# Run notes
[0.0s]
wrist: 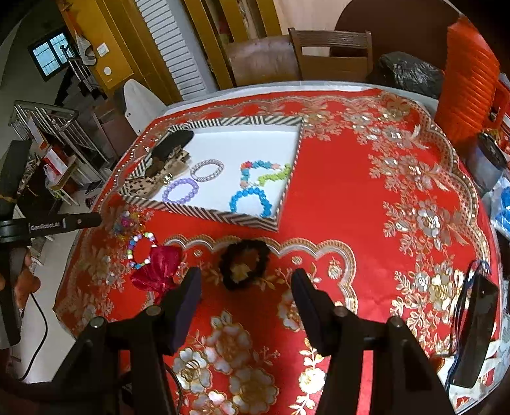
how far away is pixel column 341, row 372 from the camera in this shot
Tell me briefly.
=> Close to 4.0 cm.
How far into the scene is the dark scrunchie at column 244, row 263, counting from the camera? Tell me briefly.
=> It's 24.5 cm away.
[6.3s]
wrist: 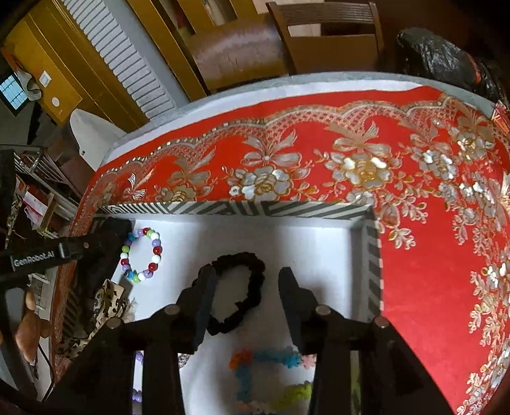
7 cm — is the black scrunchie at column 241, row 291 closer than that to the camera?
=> no
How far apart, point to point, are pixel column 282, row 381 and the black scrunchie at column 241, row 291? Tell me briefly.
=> roughly 8.1 cm
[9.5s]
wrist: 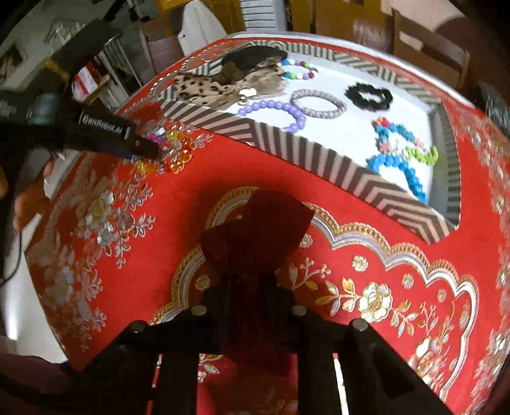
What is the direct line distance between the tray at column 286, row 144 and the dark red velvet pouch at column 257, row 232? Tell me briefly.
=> Around 7.4 cm, point to point.
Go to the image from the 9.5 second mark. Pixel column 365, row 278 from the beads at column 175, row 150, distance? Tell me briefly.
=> Best guess: 21.1 cm.
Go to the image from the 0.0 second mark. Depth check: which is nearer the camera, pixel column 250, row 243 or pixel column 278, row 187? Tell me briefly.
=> Going with pixel column 250, row 243.
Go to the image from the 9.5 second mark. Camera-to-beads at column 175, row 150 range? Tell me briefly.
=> About 19.7 cm.
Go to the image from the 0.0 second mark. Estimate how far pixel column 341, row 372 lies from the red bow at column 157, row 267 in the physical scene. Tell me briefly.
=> Just about 26.0 cm.
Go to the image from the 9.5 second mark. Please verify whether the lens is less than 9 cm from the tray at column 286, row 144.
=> no
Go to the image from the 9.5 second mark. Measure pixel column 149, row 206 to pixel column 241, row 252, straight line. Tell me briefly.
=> I get 10.5 cm.
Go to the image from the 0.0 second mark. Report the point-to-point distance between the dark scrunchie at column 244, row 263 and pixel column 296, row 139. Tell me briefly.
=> About 25.0 cm.
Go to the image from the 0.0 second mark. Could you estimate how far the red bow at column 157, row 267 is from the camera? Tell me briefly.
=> Estimated at 24.3 cm.
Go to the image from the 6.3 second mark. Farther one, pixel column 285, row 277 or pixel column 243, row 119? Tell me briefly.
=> Looks like pixel column 243, row 119.
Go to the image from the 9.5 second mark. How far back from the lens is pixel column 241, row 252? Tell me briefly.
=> It's 11.8 cm away.
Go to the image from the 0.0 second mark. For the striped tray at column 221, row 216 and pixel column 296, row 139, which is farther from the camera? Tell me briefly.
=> pixel column 296, row 139
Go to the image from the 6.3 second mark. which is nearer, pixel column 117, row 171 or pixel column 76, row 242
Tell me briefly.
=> Pixel column 76, row 242, it seems.
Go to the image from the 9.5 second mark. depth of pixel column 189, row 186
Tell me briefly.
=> It's roughly 17.1 cm from the lens.
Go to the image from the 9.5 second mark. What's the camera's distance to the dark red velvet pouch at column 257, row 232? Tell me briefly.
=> Roughly 11.9 cm.
